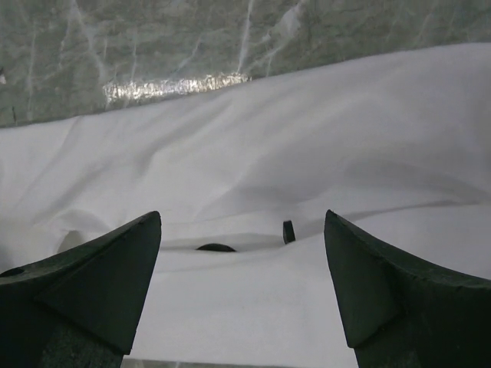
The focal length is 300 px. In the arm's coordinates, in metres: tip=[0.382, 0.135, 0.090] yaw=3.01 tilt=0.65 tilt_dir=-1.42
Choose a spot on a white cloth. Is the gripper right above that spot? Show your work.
White cloth: pixel (379, 139)
Where the gripper would land: (267, 181)
Gap right in the picture ≈ 0.074 m
Gap up in the picture ≈ 0.032 m
Picture right, in the arm's axes = (cos(yaw), sin(yaw)) = (cos(3.01), sin(3.01)) = (-0.991, 0.131)
Picture up, in the arm's axes = (-sin(yaw), cos(yaw)) = (-0.131, -0.991)
Move = gap right × picture right + gap up × picture up = 0.074 × (-0.991, 0.131) + 0.032 × (-0.131, -0.991) = (-0.078, -0.022) m
Target = tip + move = (0.382, 0.135) + (-0.078, -0.022) = (0.304, 0.113) m
Distance to move = √((-0.078)² + (-0.022)²) = 0.081 m
Lined up (within 0.02 m)? 0.081 ≥ 0.02, so no
